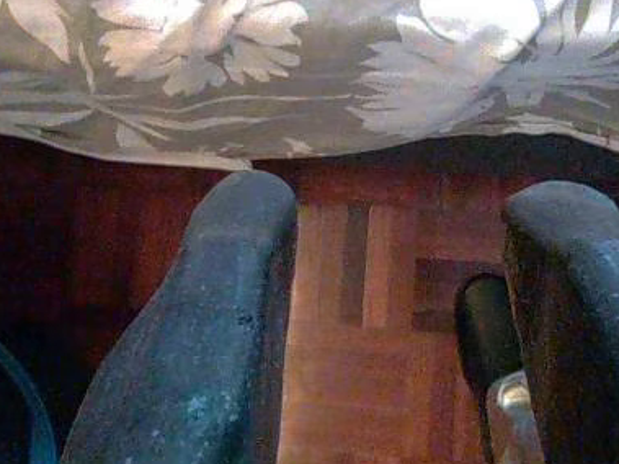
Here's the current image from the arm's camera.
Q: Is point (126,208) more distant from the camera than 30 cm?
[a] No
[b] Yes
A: [b]
